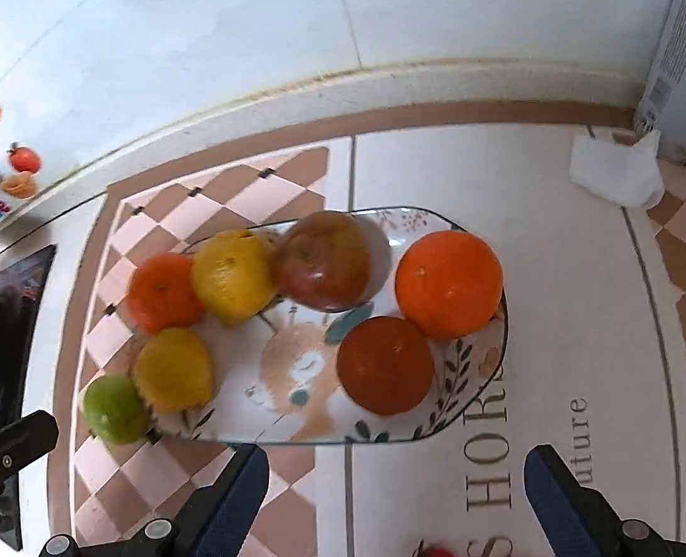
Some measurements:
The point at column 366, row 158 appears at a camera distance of 13.3 in.
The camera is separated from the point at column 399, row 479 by 8.4 in.
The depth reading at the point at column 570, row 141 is 11.7 in.
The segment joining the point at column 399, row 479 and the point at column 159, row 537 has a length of 7.1 in.
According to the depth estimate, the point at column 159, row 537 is 2.5 in from the camera.
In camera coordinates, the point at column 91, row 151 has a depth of 15.8 in.
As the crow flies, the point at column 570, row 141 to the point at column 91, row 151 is 20.9 in.
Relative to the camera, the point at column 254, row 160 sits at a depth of 14.8 in.
